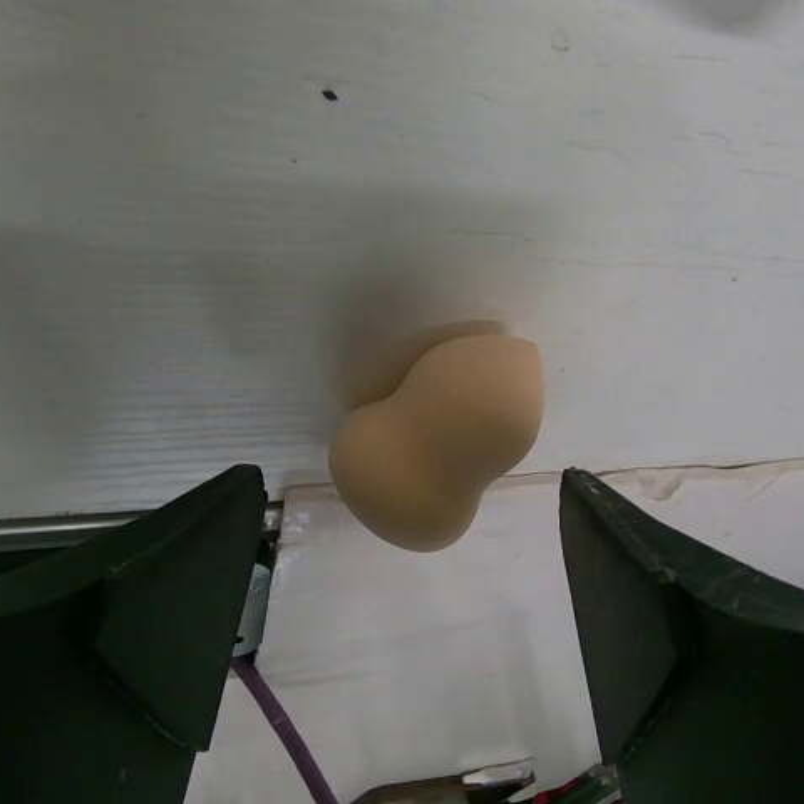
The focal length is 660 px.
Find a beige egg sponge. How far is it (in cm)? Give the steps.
Location: (436, 436)
Edges: (360, 520), (507, 335)
Apparent size = √((507 − 360)² + (520 − 335)²) = 236 px
Physical size ≈ 5.5 cm
Depth = focal length × physical size ÷ apparent size = 660 × 5.5 ÷ 236 = 15.4 cm
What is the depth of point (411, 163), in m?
0.123
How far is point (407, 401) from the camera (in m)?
0.151
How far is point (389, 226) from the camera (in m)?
0.132
